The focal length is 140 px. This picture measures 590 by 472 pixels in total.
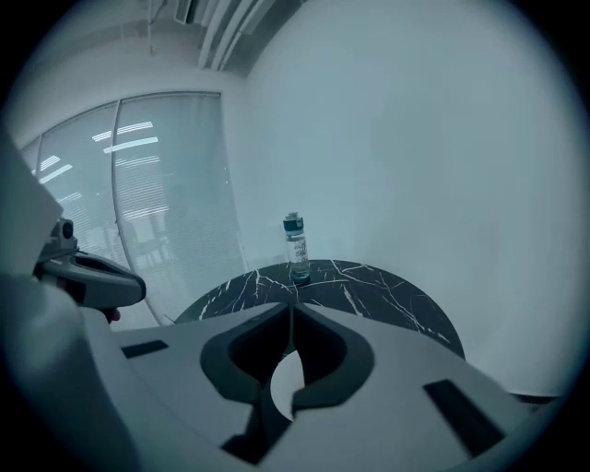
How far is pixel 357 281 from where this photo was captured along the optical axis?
463mm

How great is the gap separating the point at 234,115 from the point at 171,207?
117.3 centimetres

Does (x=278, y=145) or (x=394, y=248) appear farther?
(x=278, y=145)

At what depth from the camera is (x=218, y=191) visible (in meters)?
1.276

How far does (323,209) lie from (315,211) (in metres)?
0.055

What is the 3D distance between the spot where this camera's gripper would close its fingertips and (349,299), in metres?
0.361

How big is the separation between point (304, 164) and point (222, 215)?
988mm

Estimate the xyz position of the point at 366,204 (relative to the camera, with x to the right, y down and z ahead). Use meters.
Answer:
(0.323, -0.137, 0.569)

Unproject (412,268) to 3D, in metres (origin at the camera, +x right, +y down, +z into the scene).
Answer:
(0.467, 0.133, 0.441)

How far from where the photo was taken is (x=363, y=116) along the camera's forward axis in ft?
1.473

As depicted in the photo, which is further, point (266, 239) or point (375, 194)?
point (266, 239)

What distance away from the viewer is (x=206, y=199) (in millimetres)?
1219

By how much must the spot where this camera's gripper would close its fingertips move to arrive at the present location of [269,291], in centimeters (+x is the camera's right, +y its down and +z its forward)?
(-8.2, 15.9, 38.7)

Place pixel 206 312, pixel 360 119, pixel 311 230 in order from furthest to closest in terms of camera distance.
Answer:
pixel 311 230 > pixel 360 119 > pixel 206 312

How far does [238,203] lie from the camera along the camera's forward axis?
4.599 feet

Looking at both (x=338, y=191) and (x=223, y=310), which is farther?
(x=338, y=191)

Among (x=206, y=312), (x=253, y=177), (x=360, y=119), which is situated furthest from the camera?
(x=253, y=177)

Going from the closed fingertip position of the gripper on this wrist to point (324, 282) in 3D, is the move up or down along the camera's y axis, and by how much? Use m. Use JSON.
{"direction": "down", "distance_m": 0.125}

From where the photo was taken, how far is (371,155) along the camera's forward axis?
487mm

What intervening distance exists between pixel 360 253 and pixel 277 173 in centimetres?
79.7

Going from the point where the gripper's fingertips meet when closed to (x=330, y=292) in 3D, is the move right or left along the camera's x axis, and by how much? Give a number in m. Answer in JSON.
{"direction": "right", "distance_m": 0.130}

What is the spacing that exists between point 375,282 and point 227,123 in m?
1.845

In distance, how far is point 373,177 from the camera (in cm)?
51.0

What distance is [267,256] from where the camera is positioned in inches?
50.14

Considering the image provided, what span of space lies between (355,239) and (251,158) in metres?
1.152

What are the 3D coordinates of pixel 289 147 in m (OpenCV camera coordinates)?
(-0.024, -0.580, 0.839)

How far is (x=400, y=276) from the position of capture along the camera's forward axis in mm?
487
